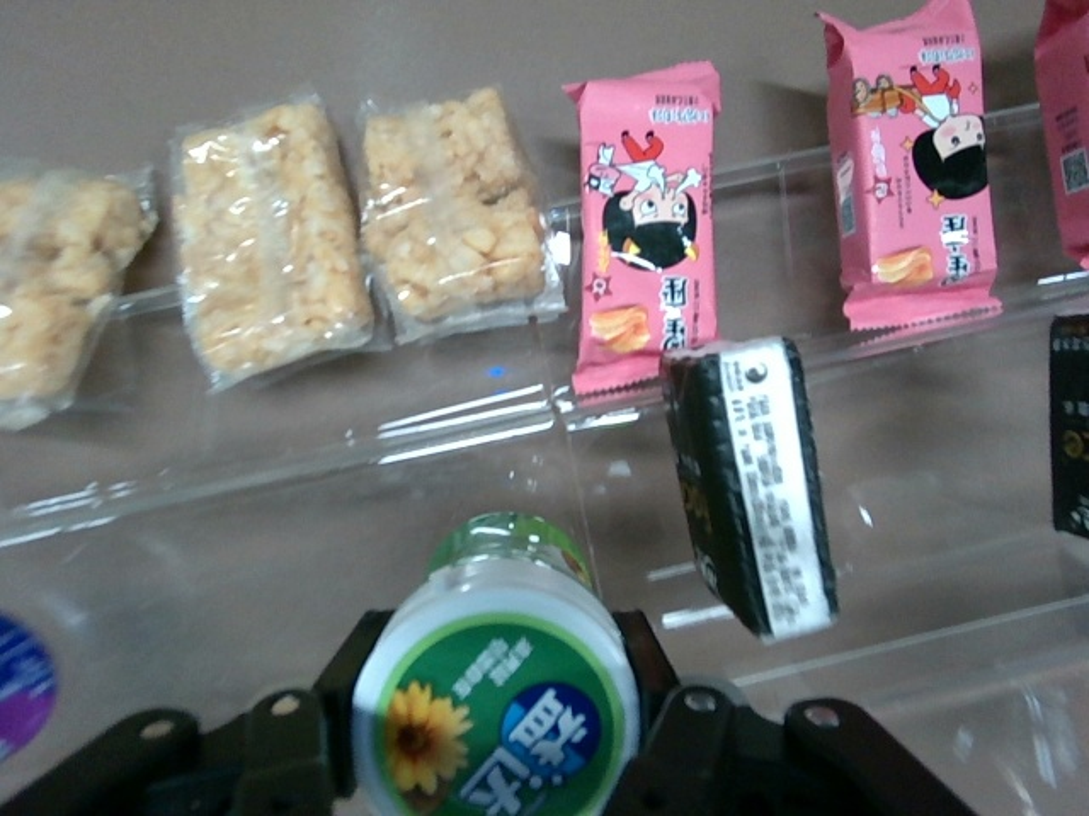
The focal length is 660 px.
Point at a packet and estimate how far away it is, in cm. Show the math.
Position in the image: (649, 123)
Edges: (642, 75), (650, 378)
Size in pixels = sqrt((650 - 642)^2 + (378 - 75)^2) = 303 px
Actual size: about 11.0 cm
Depth = focal length * actual size / size in pixels = 660 * 11.0 / 303 = 24.0 cm
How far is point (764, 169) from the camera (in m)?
0.298
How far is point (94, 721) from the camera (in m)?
0.295
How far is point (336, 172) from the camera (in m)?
0.264
